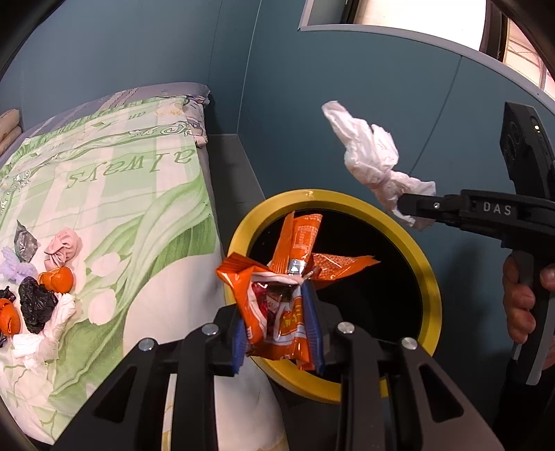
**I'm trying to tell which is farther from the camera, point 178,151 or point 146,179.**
point 178,151

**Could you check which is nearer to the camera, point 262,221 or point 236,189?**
point 262,221

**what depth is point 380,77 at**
about 32.8 cm

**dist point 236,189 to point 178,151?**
about 70.8 cm

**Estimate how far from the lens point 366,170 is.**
about 15.5 cm

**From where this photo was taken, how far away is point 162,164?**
about 39.2 cm

